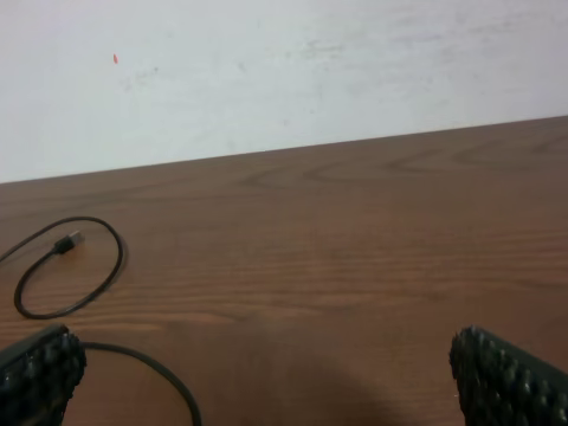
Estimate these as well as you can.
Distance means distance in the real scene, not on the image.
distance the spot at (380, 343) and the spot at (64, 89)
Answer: ~53.9 centimetres
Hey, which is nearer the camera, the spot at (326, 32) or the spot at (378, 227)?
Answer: the spot at (378, 227)
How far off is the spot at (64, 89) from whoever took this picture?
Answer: ~53.9 centimetres
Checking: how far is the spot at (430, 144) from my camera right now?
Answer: ~56.4 centimetres
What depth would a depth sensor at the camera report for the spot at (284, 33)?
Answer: ~52.3 centimetres
